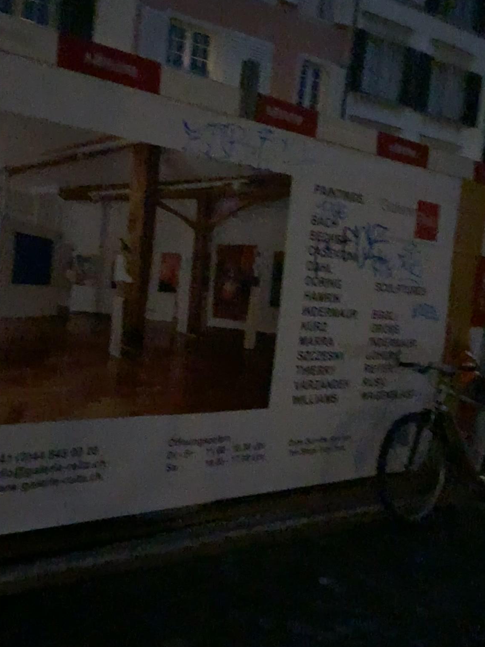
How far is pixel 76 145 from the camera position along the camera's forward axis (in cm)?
288

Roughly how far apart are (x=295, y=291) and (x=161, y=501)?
131 cm

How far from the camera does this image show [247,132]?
11.4ft

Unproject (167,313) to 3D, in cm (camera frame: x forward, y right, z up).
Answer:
(327, -36, 5)

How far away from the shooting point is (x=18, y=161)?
2.74 meters

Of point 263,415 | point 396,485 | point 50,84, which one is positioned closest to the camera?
point 50,84

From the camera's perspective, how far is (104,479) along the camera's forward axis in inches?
124

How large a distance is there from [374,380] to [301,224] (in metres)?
1.18

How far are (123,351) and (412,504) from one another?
2195 millimetres

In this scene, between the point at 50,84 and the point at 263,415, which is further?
the point at 263,415

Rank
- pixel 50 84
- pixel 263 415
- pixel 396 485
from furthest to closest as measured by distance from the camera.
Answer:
pixel 396 485 > pixel 263 415 > pixel 50 84

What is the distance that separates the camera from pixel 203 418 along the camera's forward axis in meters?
3.48

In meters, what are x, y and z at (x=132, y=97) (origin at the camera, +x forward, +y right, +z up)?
(3.03, -0.50, 1.03)

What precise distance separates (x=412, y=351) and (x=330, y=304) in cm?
86

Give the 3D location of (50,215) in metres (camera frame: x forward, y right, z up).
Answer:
(2.83, -0.82, 0.46)

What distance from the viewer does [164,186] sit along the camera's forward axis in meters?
3.20

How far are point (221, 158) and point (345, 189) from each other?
934 millimetres

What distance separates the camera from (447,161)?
14.8 ft

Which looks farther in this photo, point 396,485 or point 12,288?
point 396,485

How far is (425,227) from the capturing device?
14.5 ft

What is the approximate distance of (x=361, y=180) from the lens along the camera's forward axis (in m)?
4.01

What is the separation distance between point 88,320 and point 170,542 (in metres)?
1.15
